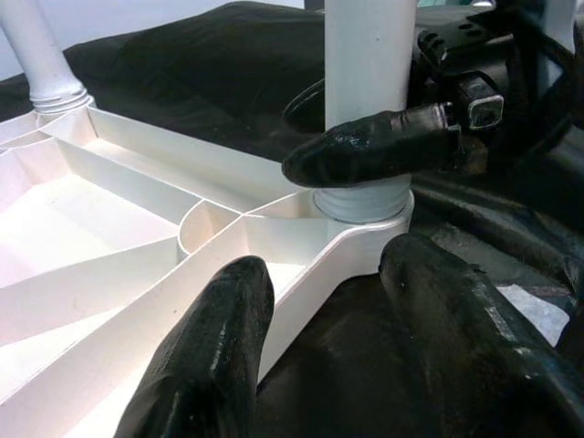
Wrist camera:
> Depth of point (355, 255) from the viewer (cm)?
Depth: 19.0 centimetres.
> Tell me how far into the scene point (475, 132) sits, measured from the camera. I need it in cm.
The depth is 14.2 centimetres.
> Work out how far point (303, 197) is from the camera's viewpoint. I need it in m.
Approximately 0.192 metres.
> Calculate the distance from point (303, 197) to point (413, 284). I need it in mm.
Estimated: 114 millimetres.
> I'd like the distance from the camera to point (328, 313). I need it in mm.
Somewhere near 190 millimetres.
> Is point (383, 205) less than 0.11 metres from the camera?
No
